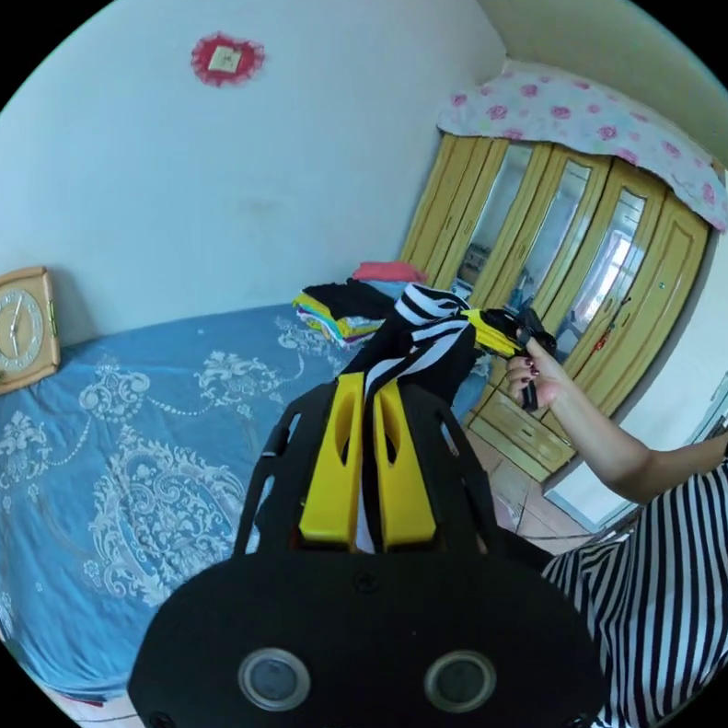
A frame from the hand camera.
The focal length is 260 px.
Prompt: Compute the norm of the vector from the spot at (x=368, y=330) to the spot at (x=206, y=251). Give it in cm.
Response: About 84.1 cm.

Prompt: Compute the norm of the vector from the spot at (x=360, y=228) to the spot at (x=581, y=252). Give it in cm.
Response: About 138.8 cm.

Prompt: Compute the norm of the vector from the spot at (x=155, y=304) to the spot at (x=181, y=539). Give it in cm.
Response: About 94.6 cm.

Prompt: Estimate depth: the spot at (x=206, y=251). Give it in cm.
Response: About 95.3 cm.

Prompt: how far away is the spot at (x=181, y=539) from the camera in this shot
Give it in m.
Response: About 0.376 m.

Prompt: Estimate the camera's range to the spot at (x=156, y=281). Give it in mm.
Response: About 839 mm.

